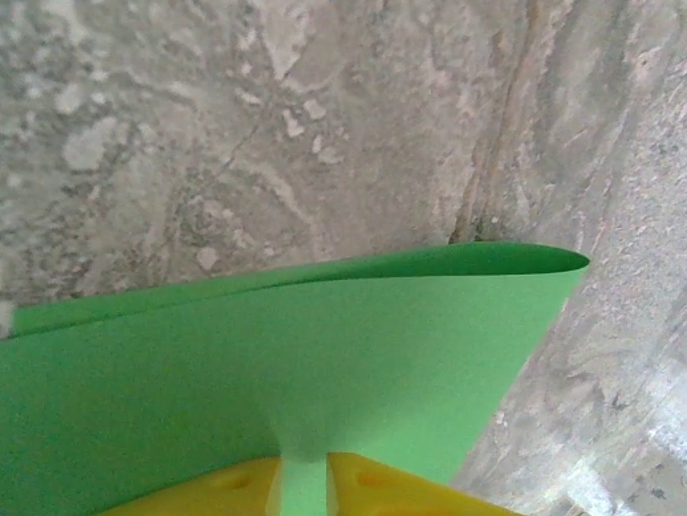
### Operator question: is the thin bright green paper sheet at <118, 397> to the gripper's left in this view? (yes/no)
Yes.

